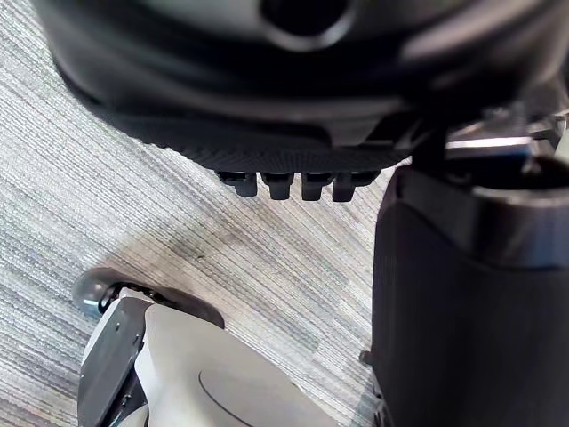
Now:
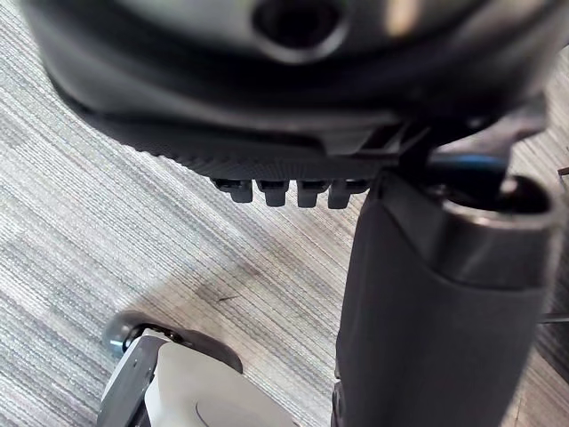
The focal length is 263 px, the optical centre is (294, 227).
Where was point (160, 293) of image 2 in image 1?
[132, 249]
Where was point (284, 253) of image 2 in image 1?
[264, 209]
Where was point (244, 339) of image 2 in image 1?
[224, 295]
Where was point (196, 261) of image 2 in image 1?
[171, 217]
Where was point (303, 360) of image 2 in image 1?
[282, 313]
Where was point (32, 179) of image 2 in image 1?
out of view
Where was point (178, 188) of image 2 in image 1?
hidden
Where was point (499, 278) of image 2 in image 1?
on the gripper
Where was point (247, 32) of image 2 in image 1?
moved
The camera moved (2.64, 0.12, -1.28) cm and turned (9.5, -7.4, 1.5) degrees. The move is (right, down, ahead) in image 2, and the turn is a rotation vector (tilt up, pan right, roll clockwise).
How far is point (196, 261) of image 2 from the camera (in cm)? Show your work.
Match in image 1: (171, 217)
Lens distortion: small
Corrected for the turn = (171, 217) rotated by (-9.5, 7.4, -1.5) degrees = (210, 263)
Disparity in x = 210 − 196 = 14 px
Pixels from centre = 210 − 294 = -84 px
Depth = (focal length × move right − pixels from centre × move ahead) / disparity = (263 × 2.64 − (-84) × (-1.28)) / 14 = (694.32 − 107.52) / 14 = 586.8 / 14 = 41.9 cm
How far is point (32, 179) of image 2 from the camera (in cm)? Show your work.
Match in image 1: out of view, so can't triangulate
Depth by eye ≈ 37.7 cm
